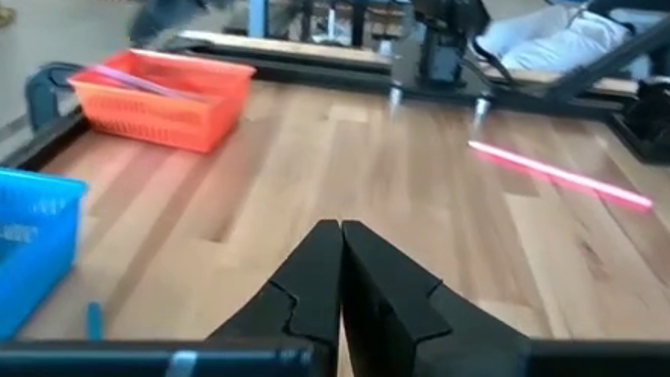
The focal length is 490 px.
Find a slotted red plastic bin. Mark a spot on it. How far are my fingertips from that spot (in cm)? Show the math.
Where the fingertips would meet: pixel (348, 245), depth: about 11.0 cm
Slotted red plastic bin: pixel (186, 123), depth: about 45.8 cm
Forward = object depth - fingertip depth = 45.8 - 11.0 = 34.8 cm
Right of the fingertips: about -11.8 cm
Down from the fingertips: about -5.3 cm
Distance = sqrt(forward^2 + right^2 + down^2) = sqrt(34.8^2 + (-11.8)^2 + (-5.3)^2) = 37.1 cm
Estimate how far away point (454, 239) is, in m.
0.385
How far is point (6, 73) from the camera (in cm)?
272.3
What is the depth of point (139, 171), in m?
0.441
